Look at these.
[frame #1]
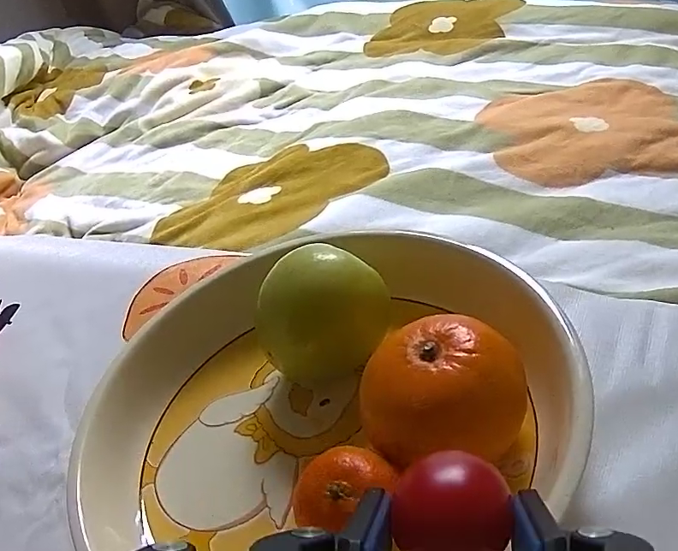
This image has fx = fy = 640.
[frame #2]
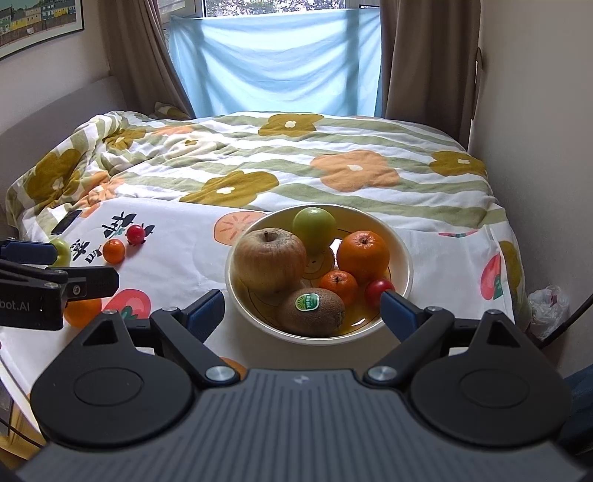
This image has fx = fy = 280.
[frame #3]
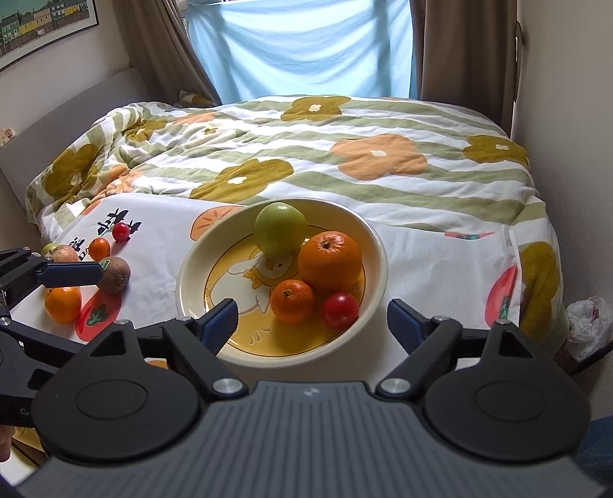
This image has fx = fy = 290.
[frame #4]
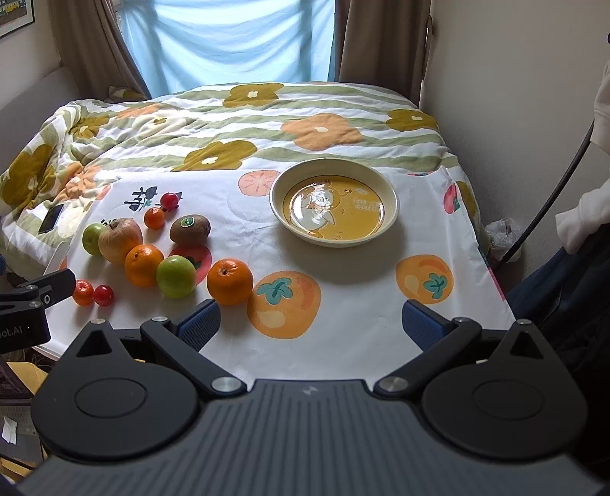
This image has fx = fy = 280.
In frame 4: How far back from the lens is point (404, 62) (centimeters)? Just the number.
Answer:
129.1
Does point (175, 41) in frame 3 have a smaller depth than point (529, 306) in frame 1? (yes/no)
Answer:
No
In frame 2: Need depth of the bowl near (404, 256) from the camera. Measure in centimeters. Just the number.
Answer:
28.3
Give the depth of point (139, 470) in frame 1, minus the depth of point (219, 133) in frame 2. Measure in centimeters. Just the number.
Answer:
-90.7
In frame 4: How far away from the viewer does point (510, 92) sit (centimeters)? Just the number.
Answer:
68.7
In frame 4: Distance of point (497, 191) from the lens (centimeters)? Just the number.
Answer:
86.1
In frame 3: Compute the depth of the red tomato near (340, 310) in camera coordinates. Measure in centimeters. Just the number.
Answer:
21.5
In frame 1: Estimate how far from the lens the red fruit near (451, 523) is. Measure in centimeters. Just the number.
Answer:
12.4
